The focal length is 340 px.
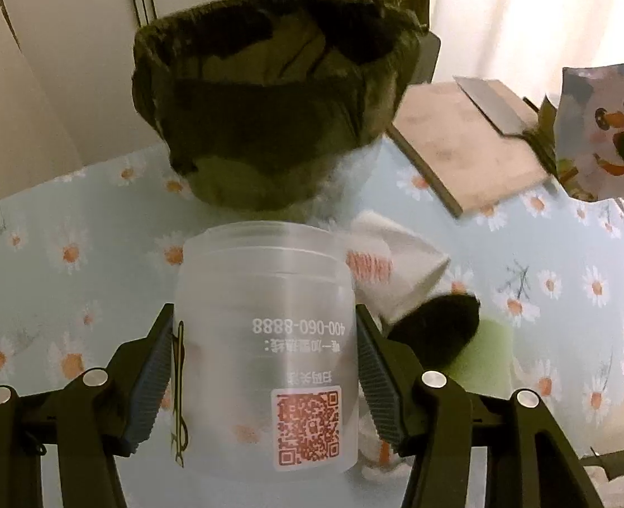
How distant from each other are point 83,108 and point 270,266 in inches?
56.61

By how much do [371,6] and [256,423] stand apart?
0.365 metres

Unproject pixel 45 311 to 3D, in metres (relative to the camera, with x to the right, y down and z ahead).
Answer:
(-0.278, 0.068, 0.282)

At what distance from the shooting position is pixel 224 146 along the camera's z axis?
24.0 cm

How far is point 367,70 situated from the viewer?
0.706ft

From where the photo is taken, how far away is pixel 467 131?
1.524ft

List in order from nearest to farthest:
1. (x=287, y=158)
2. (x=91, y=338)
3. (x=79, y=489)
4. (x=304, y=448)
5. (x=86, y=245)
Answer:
(x=79, y=489) → (x=304, y=448) → (x=287, y=158) → (x=91, y=338) → (x=86, y=245)

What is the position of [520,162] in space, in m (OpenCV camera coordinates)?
(0.324, -0.128, 0.442)

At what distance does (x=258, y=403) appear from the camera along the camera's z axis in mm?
74

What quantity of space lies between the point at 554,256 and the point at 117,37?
1.383 m

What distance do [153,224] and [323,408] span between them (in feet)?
1.097

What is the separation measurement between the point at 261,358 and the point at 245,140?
191 mm

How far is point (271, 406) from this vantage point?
0.074 metres

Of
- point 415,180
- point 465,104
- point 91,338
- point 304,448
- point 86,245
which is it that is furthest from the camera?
point 465,104

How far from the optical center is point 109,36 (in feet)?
2.919

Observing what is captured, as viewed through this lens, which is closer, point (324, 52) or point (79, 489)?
point (79, 489)

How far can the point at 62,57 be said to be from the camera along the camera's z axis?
33.46 inches

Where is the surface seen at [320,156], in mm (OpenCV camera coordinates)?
(7, -72, 251)

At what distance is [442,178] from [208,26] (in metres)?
0.336

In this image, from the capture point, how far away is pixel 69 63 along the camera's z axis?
0.882 metres

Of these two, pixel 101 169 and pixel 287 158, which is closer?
pixel 287 158

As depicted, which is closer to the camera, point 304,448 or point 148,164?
point 304,448

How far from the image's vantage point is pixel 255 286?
8.8 cm
